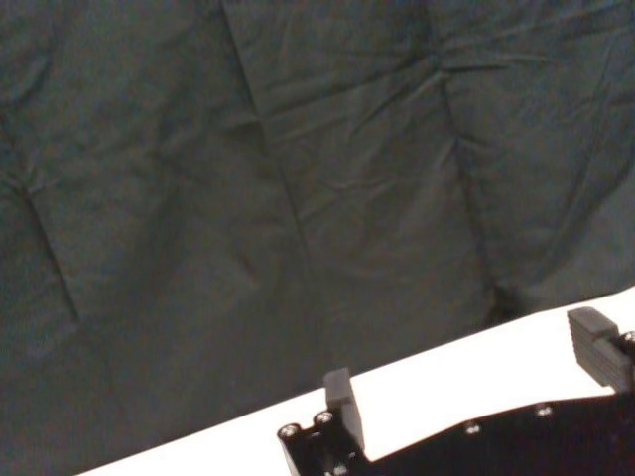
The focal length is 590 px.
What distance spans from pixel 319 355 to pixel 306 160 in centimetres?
18.8

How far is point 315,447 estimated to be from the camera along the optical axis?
159 millimetres

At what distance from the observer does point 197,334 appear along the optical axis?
538 millimetres

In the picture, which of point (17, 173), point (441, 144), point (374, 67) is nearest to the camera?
point (17, 173)

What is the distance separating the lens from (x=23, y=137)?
470mm

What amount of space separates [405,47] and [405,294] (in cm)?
22.6

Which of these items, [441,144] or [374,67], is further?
[441,144]

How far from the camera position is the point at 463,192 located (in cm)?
57.1

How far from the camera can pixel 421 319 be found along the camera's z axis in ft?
1.923

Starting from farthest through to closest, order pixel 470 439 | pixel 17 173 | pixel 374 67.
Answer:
pixel 374 67, pixel 17 173, pixel 470 439

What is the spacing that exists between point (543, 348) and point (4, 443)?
476mm

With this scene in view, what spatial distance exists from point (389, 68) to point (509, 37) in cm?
11.0

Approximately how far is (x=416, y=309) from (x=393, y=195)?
117 millimetres

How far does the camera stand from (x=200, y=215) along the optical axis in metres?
0.512

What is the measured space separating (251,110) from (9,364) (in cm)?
29.5

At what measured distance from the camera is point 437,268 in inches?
22.76

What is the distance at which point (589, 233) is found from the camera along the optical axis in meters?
0.575

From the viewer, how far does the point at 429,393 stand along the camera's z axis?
51.1 cm

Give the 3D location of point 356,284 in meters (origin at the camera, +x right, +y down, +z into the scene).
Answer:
(0.030, 0.033, 0.558)

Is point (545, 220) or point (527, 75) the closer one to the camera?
point (527, 75)

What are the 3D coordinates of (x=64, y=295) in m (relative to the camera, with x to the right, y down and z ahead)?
(-0.217, 0.038, 0.502)

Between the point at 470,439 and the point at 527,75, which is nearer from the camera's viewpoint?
the point at 470,439

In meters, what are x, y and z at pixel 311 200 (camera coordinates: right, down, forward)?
(-0.012, -0.043, 0.525)
